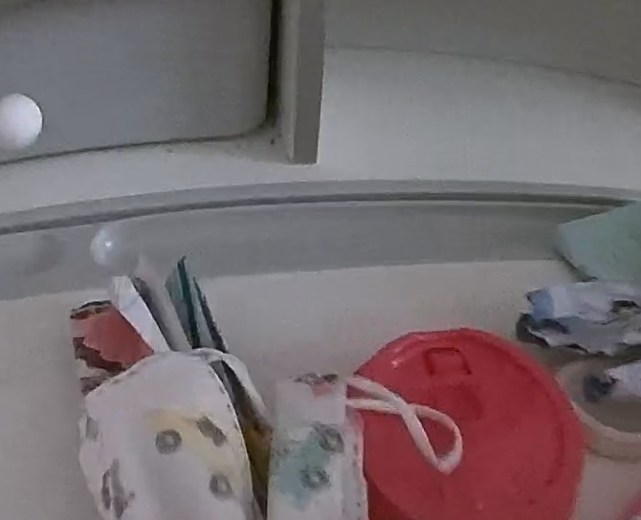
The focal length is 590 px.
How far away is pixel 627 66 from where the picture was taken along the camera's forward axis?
0.434 m

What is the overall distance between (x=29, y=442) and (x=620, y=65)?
496mm

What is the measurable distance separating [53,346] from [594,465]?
0.189 m

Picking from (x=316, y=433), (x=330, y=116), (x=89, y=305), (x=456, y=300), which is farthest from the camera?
(x=330, y=116)

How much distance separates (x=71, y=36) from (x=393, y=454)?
197 millimetres

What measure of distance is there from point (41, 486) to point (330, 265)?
0.438ft

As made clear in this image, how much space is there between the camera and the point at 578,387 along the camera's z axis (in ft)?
0.605

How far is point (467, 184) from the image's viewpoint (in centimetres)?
28.4

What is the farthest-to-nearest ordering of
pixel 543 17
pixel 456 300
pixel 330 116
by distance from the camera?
pixel 543 17 → pixel 330 116 → pixel 456 300

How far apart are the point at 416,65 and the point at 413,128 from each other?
0.095 meters

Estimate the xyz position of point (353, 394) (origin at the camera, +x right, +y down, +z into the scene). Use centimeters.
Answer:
(0.9, 3.6, 15.8)

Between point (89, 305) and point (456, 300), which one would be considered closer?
point (89, 305)

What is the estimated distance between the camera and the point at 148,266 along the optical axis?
21.5cm

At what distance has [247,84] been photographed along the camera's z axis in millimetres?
254

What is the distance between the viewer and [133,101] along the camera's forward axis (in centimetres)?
24.5

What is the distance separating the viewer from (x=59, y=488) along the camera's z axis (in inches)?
5.74

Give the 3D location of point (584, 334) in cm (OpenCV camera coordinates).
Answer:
(9.3, 2.1, 19.1)

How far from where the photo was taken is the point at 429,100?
0.348m

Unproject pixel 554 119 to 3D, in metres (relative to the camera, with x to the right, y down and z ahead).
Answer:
(0.156, -0.099, 0.364)

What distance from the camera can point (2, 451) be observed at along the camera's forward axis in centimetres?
15.1

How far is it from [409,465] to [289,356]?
6.2 centimetres

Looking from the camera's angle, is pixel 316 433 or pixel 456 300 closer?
pixel 316 433
